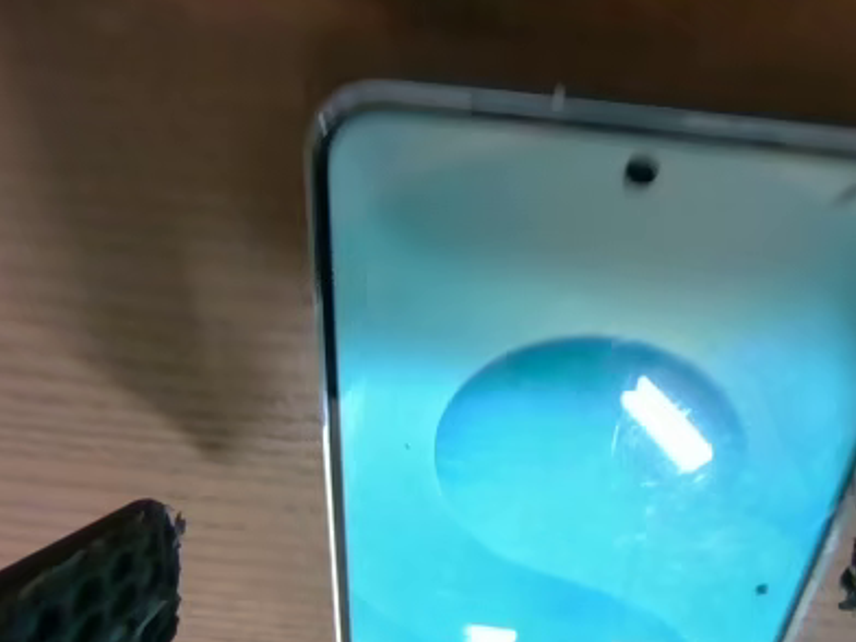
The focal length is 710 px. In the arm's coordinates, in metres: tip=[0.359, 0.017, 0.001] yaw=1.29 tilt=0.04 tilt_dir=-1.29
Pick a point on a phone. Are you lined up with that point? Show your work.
Phone: pixel (627, 426)
Spot straight below the gripper: (507, 502)
Gap right in the image: about 0.015 m
Gap up in the image: about 0.015 m
Image right, in the arm's axes = (cos(yaw), sin(yaw)) = (cos(1.29), sin(1.29)) = (0.277, 0.961)
Image up, in the arm's axes = (-sin(yaw), cos(yaw)) = (-0.961, 0.277)
Move = gap right * image right + gap up * image up = 0.015 * (0.277, 0.961) + 0.015 * (-0.961, 0.277) = (-0.010, 0.019) m
Goal = tip + move = (0.359, 0.017) + (-0.010, 0.019) = (0.349, 0.036) m
Length of the move = sqrt((-0.010)^2 + 0.019^2) = 0.021 m
Lined up (within 0.02 m)? 0.021 >= 0.02, so no
